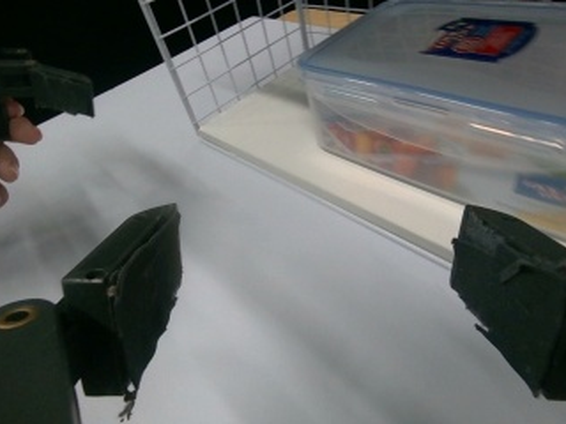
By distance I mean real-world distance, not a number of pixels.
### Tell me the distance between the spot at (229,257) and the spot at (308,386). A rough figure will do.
4 inches

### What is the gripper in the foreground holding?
Nothing, its jaws are empty

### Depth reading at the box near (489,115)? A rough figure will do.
7 inches

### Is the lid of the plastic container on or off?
The lid is on the container.

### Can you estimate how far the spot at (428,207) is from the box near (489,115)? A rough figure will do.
3 inches

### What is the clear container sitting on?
A cream-coloured board or shelf

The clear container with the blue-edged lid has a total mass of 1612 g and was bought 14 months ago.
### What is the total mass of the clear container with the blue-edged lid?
Its total mass is 1612 g.

